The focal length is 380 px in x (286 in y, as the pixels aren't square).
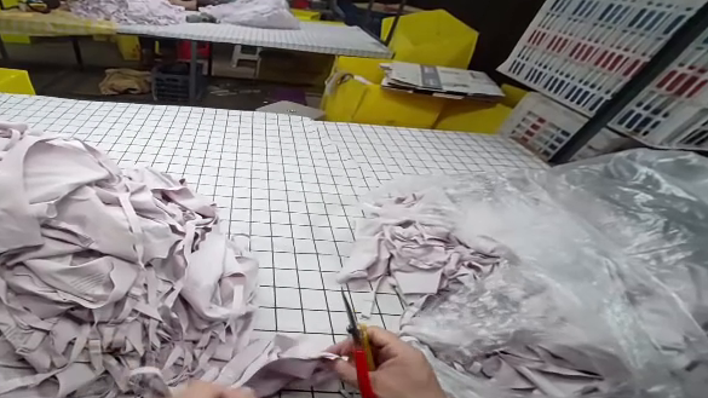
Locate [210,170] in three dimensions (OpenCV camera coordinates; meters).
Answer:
(-0.332, -0.091, 0.842)

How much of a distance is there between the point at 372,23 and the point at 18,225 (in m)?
3.500

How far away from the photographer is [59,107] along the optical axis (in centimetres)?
91.6

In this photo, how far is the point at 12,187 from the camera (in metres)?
0.272

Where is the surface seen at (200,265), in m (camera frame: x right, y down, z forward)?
(-0.184, 0.106, 0.425)

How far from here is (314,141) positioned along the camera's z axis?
1095 millimetres

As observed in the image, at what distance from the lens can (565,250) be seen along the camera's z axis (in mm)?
601

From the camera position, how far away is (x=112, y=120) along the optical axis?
0.927 meters

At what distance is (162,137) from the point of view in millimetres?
920

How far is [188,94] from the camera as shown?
2.419 metres

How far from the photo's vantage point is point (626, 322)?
0.454 m

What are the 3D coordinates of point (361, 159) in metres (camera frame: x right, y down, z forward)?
(0.005, -0.134, 1.064)

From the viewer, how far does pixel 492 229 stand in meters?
0.661

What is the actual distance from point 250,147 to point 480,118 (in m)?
1.263

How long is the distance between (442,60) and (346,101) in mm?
727

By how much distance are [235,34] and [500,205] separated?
234.2 cm
